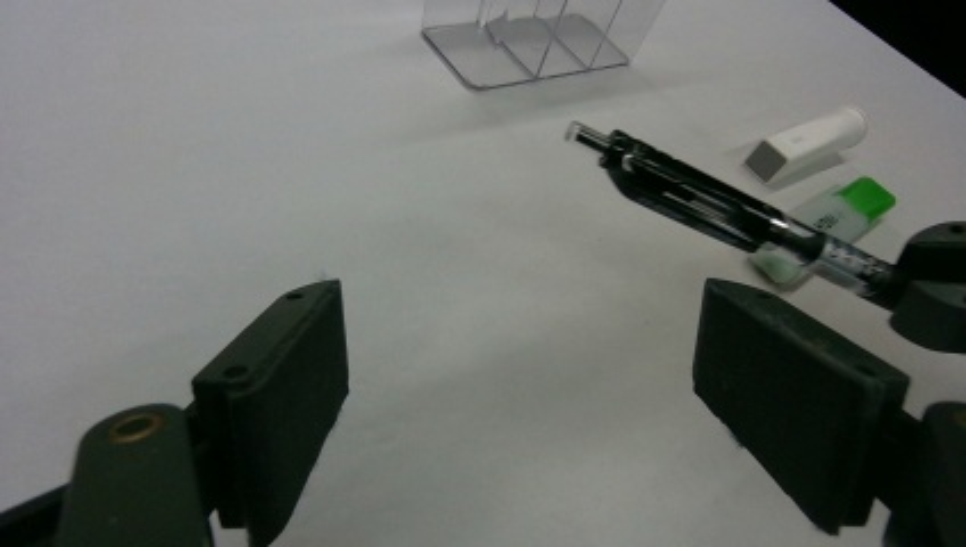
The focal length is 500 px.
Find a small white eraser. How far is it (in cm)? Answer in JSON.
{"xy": [816, 140], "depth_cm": 27.3}
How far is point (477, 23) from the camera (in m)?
0.238
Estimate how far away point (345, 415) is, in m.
0.144
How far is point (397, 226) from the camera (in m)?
0.190
